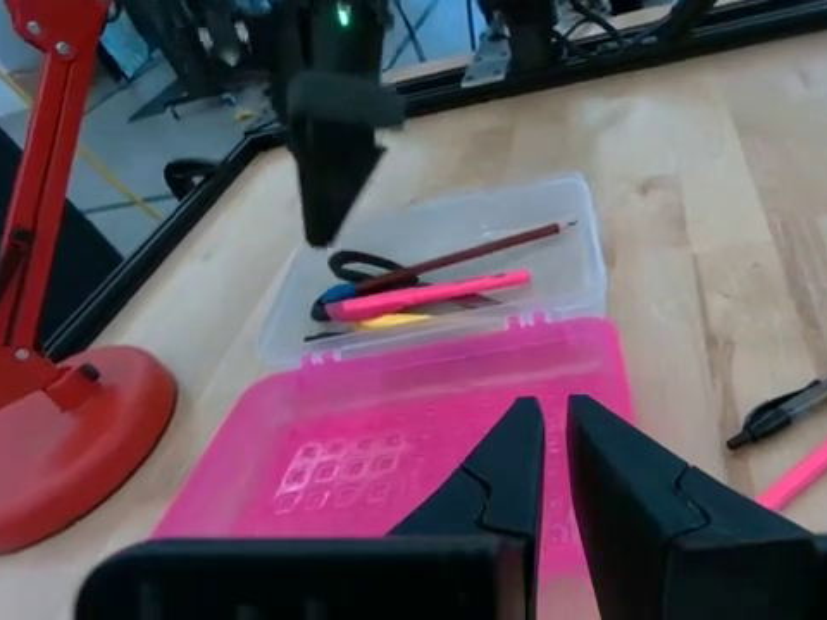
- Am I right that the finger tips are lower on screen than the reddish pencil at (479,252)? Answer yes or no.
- Yes
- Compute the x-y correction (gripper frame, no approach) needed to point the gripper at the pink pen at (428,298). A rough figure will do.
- Left 6 centimetres / down 6 centimetres
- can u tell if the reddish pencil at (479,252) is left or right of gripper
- Left
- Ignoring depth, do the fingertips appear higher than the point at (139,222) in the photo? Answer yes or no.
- No
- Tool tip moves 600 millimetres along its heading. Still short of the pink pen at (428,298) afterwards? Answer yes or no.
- No
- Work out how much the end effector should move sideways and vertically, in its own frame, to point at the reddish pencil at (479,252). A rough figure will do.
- Left 2 centimetres / down 4 centimetres
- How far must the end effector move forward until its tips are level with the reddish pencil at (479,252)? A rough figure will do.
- Around 29 centimetres
